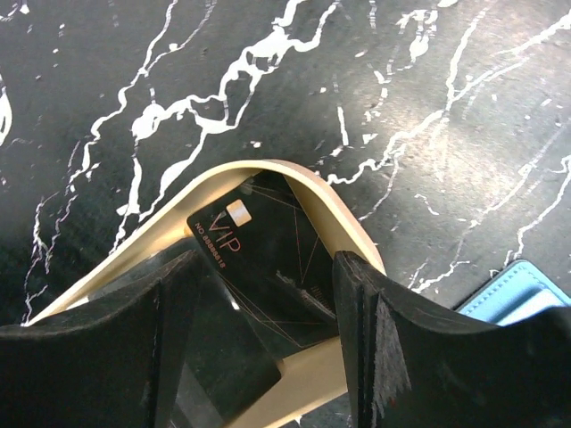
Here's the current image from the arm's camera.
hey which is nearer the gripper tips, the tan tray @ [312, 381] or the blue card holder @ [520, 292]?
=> tan tray
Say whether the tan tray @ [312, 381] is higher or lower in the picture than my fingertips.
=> lower
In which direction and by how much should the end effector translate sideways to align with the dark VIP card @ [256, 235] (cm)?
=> 0.6 left
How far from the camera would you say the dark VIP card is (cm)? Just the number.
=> 16.6
